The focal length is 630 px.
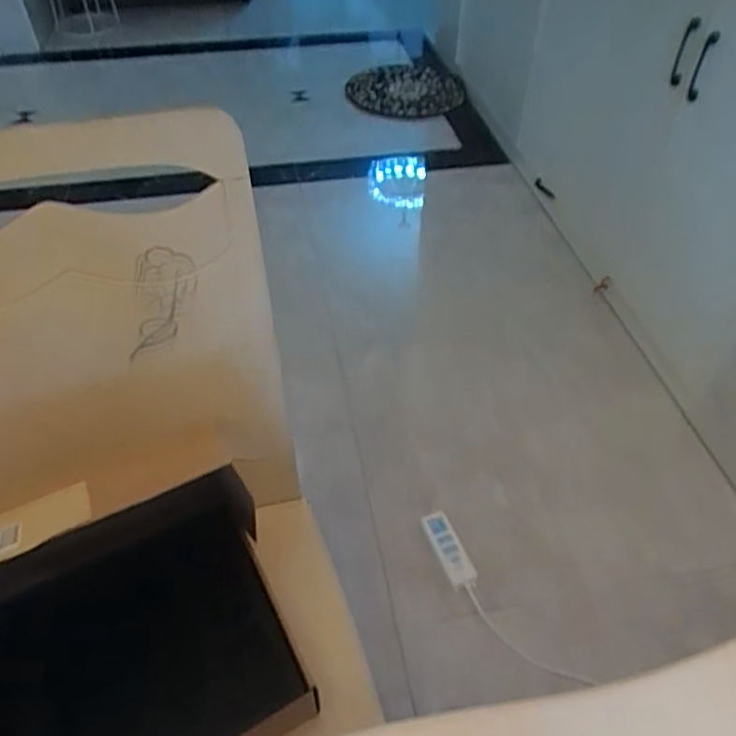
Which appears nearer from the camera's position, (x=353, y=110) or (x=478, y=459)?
(x=478, y=459)

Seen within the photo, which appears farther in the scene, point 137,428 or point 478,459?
point 478,459

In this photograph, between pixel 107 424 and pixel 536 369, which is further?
pixel 536 369

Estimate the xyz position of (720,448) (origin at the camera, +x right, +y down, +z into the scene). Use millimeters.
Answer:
(759, 172, 1364)

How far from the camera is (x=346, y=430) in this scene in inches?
63.03

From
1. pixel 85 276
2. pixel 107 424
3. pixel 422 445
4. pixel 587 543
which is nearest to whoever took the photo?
pixel 85 276

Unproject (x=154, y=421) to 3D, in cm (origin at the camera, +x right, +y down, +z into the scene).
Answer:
(-23.9, 6.1, 71.2)

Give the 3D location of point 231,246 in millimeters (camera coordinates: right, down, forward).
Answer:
(-137, -122, 639)

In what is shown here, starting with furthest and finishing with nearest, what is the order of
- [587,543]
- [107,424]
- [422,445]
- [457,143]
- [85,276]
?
[457,143], [422,445], [587,543], [107,424], [85,276]

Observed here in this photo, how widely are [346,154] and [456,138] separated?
0.443 meters

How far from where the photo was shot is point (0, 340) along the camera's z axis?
2.096 ft

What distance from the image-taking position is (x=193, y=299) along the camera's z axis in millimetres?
660

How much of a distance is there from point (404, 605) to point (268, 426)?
24.56 inches

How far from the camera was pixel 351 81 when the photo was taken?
8.854ft

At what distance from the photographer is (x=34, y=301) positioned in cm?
62.2

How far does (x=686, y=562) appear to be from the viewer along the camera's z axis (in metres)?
1.278

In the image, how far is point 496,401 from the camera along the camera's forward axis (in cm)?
158.1

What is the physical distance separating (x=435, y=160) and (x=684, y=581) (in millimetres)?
1721

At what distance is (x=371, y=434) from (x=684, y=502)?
719 millimetres

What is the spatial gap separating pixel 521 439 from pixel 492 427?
7.6 cm

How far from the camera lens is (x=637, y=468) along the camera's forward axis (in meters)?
1.441

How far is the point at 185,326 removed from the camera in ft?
2.191

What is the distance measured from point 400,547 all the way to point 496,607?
21.2 centimetres
